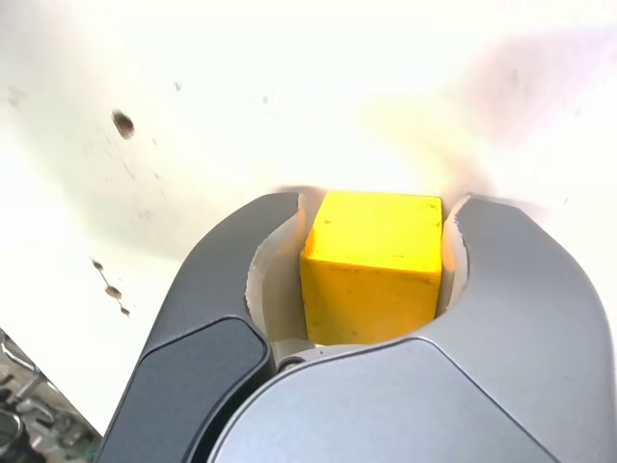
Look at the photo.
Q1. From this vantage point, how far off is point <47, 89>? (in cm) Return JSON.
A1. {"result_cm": 15.4}

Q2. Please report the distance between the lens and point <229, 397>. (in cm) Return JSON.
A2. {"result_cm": 6.1}

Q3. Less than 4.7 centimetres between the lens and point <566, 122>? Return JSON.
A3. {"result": false}

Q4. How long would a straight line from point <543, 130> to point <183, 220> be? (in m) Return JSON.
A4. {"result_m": 0.145}

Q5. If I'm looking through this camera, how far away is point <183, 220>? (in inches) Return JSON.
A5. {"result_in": 6.9}

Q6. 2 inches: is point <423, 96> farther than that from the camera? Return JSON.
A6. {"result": true}

